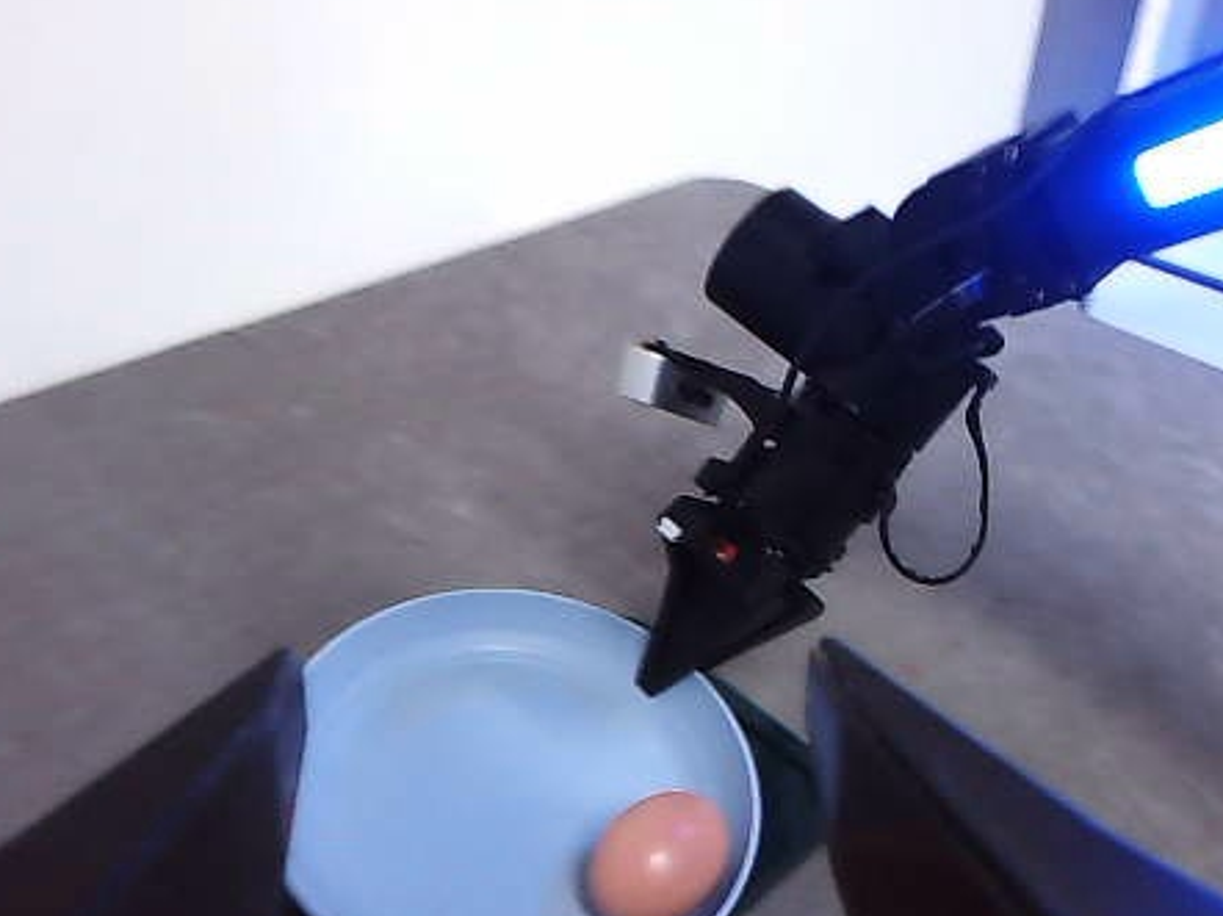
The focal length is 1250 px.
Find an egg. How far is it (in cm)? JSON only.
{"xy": [659, 859], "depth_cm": 49.8}
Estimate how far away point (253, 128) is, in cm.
85.1
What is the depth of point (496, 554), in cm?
70.8
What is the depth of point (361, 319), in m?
0.931
